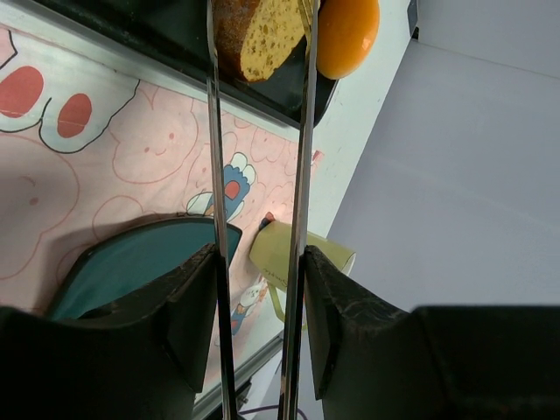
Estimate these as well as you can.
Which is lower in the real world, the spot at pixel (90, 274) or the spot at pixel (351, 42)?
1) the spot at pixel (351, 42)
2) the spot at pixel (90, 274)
2
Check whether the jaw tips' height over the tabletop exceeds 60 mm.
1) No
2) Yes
2
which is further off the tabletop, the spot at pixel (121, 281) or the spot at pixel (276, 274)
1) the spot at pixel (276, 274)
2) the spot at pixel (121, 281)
1
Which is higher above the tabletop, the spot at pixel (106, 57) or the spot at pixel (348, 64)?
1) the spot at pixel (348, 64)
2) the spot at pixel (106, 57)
1
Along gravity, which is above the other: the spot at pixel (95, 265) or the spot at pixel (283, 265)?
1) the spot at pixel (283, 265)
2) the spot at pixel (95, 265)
1
